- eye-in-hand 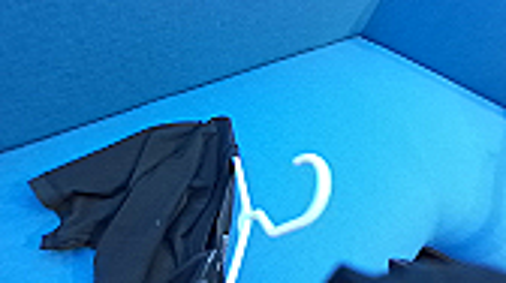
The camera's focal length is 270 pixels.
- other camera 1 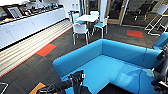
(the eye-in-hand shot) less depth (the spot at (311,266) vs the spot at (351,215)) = spot at (311,266)
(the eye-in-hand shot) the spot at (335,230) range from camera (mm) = 447
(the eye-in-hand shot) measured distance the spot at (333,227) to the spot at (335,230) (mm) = 7
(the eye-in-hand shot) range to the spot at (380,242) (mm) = 461
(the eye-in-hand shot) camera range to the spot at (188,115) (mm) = 507
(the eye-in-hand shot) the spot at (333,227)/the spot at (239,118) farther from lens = spot at (239,118)
